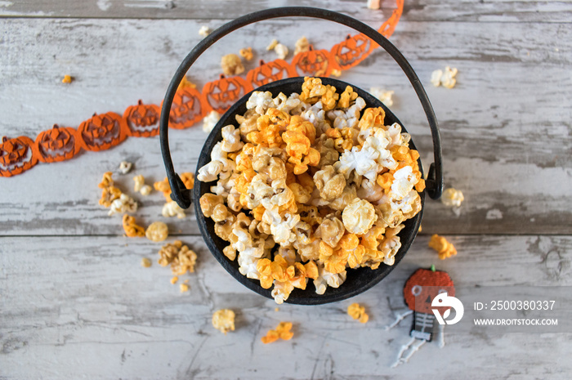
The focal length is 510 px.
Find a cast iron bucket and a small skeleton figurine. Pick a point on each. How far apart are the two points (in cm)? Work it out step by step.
Cast iron bucket: at (288, 87), depth ~ 39.6 cm
Small skeleton figurine: at (422, 309), depth ~ 48.9 cm
Offset in the image plane ~ 23.4 cm
Depth offset = 48.9 - 39.6 = 9.3 cm
Distance = sqrt(offset in the image plane**2 + depth offset**2) = sqrt(23.4**2 + 9.3**2) = 25.2 cm
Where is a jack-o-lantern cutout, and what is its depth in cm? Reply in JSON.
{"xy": [270, 73], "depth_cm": 52.0}
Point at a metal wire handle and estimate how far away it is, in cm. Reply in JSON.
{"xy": [297, 11], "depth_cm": 38.7}
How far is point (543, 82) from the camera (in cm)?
53.0
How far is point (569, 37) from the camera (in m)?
0.538
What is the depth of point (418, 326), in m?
0.490
